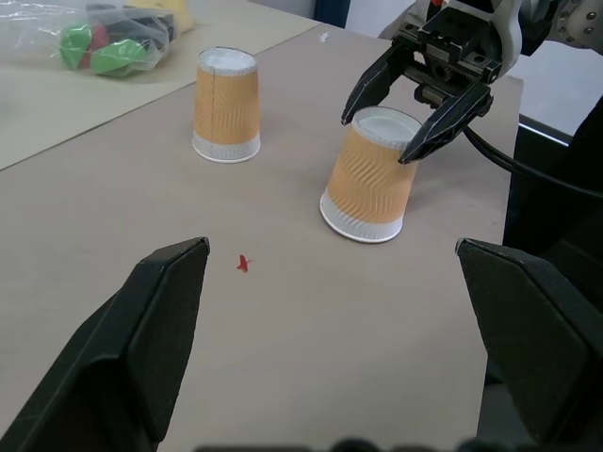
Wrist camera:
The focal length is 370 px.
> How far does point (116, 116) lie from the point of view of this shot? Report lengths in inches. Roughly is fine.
Depth: 16 in.
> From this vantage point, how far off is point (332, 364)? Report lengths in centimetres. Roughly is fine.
Its depth is about 22 cm.
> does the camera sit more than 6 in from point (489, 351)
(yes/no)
no
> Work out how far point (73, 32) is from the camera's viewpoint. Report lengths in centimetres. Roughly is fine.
42 cm, roughly.
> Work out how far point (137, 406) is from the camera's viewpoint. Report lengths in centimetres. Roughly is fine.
That's 6 cm.
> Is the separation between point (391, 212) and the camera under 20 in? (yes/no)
yes
